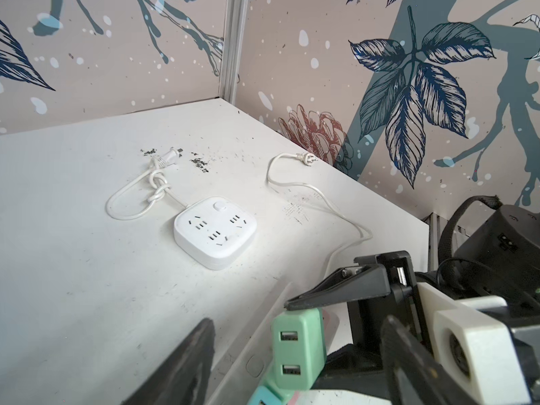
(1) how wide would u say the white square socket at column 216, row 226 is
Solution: 101 mm
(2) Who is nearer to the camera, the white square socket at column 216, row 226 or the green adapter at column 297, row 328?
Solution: the green adapter
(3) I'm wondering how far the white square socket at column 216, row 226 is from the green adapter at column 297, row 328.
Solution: 218 mm
